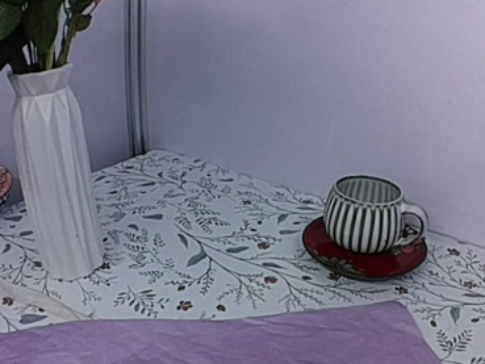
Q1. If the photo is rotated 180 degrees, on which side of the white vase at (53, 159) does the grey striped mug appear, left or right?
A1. left

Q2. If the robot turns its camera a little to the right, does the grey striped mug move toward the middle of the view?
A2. yes

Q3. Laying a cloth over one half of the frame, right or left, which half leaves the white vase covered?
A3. left

